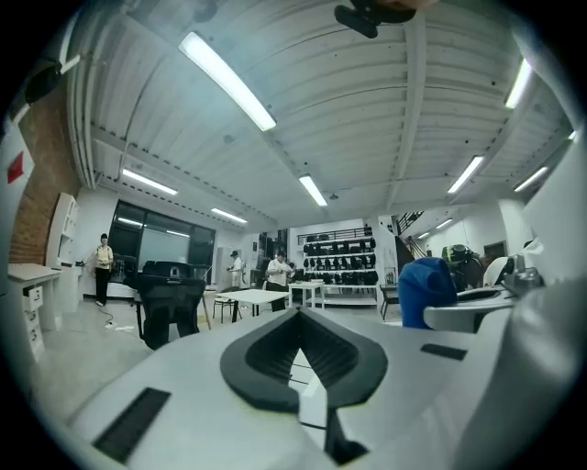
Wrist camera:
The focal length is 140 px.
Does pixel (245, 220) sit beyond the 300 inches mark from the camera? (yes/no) No.
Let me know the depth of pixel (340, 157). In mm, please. The camera is 2072 millimetres from pixel (340, 157).
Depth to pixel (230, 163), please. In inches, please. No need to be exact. Roughly 85 inches.
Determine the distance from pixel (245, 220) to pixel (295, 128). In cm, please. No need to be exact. ~292 centimetres
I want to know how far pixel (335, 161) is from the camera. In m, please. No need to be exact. Around 2.16 metres.
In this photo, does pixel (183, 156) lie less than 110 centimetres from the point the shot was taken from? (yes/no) No.
